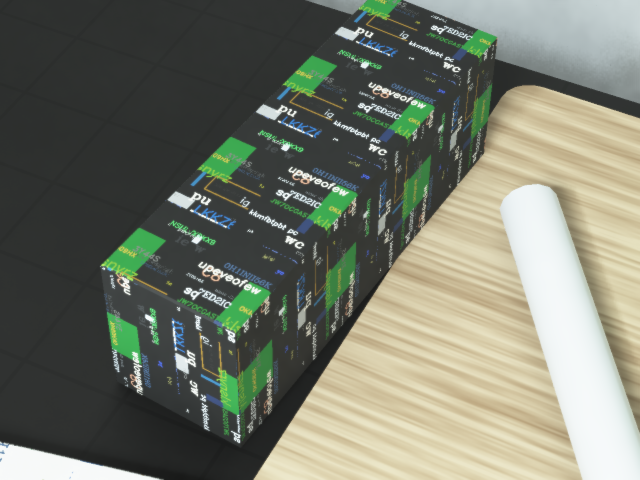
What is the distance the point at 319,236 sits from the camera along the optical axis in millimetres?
558

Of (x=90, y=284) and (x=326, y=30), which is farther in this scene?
(x=326, y=30)

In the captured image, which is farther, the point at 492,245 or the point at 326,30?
the point at 326,30

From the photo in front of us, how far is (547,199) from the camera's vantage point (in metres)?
0.632

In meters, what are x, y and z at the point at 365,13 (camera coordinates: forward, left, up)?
(0.647, -0.019, 0.096)

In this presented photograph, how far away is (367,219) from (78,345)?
0.126 meters

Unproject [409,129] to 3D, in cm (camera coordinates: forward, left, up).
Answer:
(59.7, -3.5, 4.3)

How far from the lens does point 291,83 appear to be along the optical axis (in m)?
0.615

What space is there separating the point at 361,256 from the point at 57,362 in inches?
4.99

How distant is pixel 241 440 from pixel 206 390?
0.025 meters

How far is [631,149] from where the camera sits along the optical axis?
689 mm

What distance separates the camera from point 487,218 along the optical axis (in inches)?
25.94

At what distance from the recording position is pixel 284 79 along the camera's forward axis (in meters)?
0.721

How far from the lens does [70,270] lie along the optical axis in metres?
0.637

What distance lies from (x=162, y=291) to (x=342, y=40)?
154 mm

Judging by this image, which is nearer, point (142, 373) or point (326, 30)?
point (142, 373)

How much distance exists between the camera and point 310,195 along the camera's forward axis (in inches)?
22.50

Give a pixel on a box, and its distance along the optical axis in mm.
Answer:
[298, 216], 564 mm
